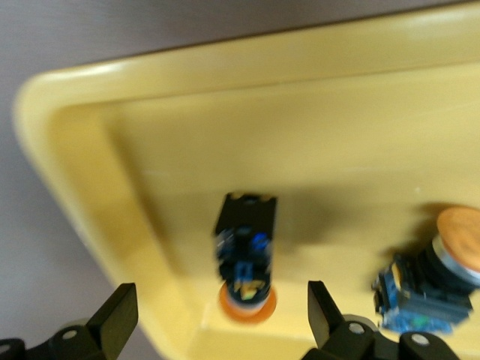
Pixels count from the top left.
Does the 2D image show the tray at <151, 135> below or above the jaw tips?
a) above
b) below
a)
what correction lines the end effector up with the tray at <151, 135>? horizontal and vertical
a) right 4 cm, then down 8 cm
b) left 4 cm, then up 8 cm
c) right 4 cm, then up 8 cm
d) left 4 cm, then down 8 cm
b)
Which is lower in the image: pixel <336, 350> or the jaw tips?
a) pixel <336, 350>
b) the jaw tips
a)
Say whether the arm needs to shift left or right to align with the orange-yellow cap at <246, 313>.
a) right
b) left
a)
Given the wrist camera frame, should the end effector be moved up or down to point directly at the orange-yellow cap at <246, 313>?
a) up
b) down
b)
